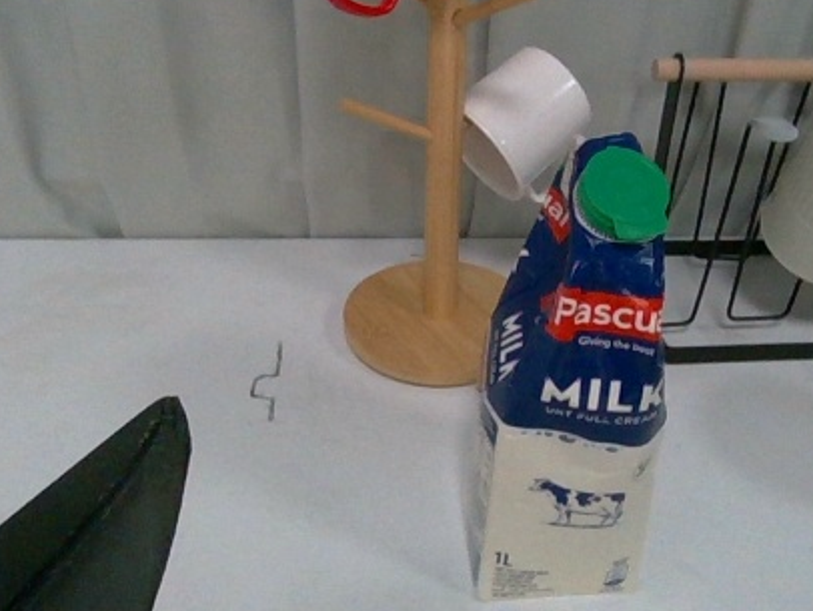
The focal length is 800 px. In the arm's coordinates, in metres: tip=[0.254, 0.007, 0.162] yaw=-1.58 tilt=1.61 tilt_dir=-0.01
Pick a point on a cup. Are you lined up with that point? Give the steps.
Cup: pixel (527, 115)
Where the gripper would land if it went straight down: below the image
Offset right in the image ≈ 0.053 m
Offset up in the image ≈ 0.360 m
Image right, in the arm's axes = (cos(yaw), sin(yaw)) = (cos(-1.58), sin(-1.58)) = (-0.009, -1.000)
Image up, in the arm's axes = (-sin(yaw), cos(yaw)) = (1.000, -0.009)
Move = offset right × image right + offset up × image up = 0.053 × (-0.009, -1.000) + 0.360 × (1.000, -0.009) = (0.360, -0.056) m
New position = tip + move = (0.254, 0.007) + (0.360, -0.056) = (0.614, -0.049) m
Length of the move = √(0.360² + (-0.056)²) = 0.364 m
Lined up (within 0.02 m)? 0.364 ≥ 0.02, so no
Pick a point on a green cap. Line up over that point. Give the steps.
Green cap: pixel (623, 195)
Where the gripper would land if it went straight down: below the image
Offset right in the image ≈ 0.058 m
Offset up in the image ≈ 0.159 m
Image right, in the arm's axes = (cos(yaw), sin(yaw)) = (cos(-1.58), sin(-1.58)) = (-0.009, -1.000)
Image up, in the arm's axes = (-sin(yaw), cos(yaw)) = (1.000, -0.009)
Move = offset right × image right + offset up × image up = 0.058 × (-0.009, -1.000) + 0.159 × (1.000, -0.009) = (0.158, -0.059) m
New position = tip + move = (0.254, 0.007) + (0.158, -0.059) = (0.412, -0.052) m
Length of the move = √(0.158² + (-0.059)²) = 0.169 m
Lined up before moving (within 0.02 m)? 0.169 ≥ 0.02, so no
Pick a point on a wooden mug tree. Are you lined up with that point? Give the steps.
Wooden mug tree: pixel (415, 317)
Where the gripper would land if it went straight down: below the image
Offset right in the image ≈ -0.007 m
Offset up in the image ≈ 0.360 m
Image right, in the arm's axes = (cos(yaw), sin(yaw)) = (cos(-1.58), sin(-1.58)) = (-0.009, -1.000)
Image up, in the arm's axes = (-sin(yaw), cos(yaw)) = (1.000, -0.009)
Move = offset right × image right + offset up × image up = -0.007 × (-0.009, -1.000) + 0.360 × (1.000, -0.009) = (0.360, 0.004) m
New position = tip + move = (0.254, 0.007) + (0.360, 0.004) = (0.614, 0.011) m
Length of the move = √(0.360² + 0.004²) = 0.360 m
Lined up (within 0.02 m)? 0.360 ≥ 0.02, so no
